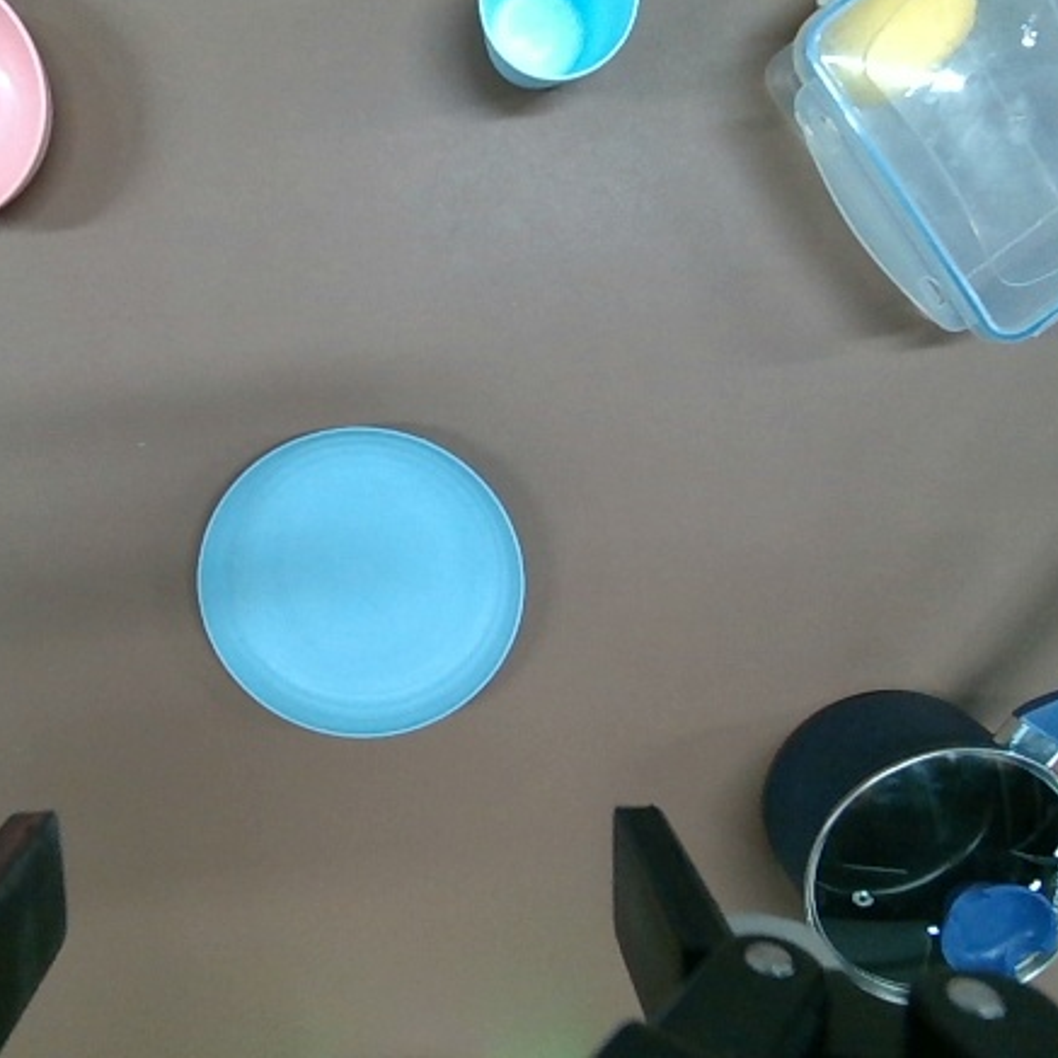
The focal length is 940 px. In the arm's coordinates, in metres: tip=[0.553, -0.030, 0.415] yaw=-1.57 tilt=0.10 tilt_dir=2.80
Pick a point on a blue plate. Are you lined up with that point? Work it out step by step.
Blue plate: pixel (361, 582)
Going straight down, the gripper lands at: (401, 434)
Error right in the image ≈ -0.026 m
Error up in the image ≈ -0.095 m
Image right, in the arm's axes = (cos(yaw), sin(yaw)) = (cos(-1.57), sin(-1.57)) = (0.001, -1.000)
Image up, in the arm's axes = (-sin(yaw), cos(yaw)) = (1.000, 0.001)
Move = error right · image right + error up · image up = -0.026 · (0.001, -1.000) + (-0.095) · (1.000, 0.001) = (-0.095, 0.026) m
Target = tip + move = (0.553, -0.030) + (-0.095, 0.026) = (0.458, -0.004) m
Distance to move = √((-0.095)² + 0.026²) = 0.098 m
Lined up (within 0.02 m)? 0.098 ≥ 0.02, so no
